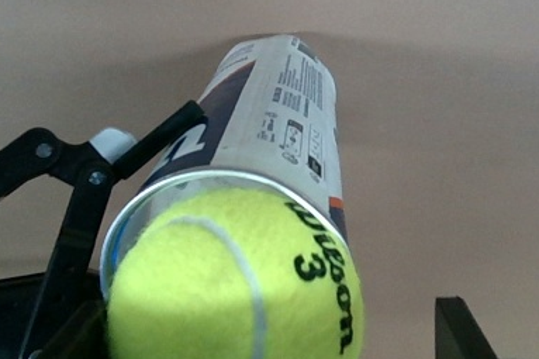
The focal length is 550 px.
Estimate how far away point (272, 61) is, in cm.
27.1
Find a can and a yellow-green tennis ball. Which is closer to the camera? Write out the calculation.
Can: pixel (266, 131), depth ≈ 18.3 cm
Yellow-green tennis ball: pixel (238, 310), depth ≈ 12.8 cm
Comparison: 12.8 < 18.3
Answer: yellow-green tennis ball
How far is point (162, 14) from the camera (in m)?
0.340
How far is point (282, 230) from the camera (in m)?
0.140
